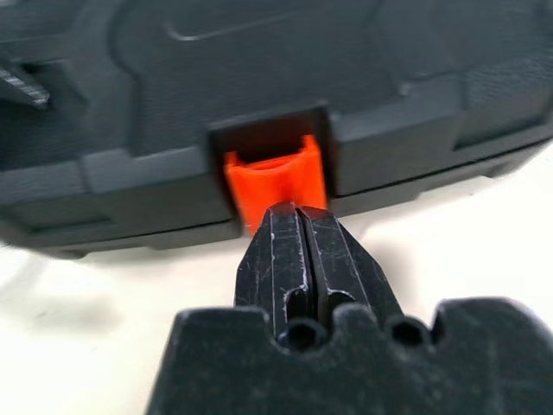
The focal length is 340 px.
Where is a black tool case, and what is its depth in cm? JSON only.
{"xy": [421, 95], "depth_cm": 8.9}
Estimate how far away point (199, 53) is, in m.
0.107
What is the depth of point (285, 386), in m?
0.048
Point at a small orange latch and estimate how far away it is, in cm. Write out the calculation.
Pixel: (292, 177)
Endpoints: (233, 195), (321, 166)
Apparent size = √((321 − 233)² + (195 − 166)²) = 93 px
Actual size ≈ 2.8 cm
Depth = focal length × actual size ÷ apparent size = 340 × 2.8 ÷ 93 = 10.2 cm
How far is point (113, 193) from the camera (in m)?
0.091
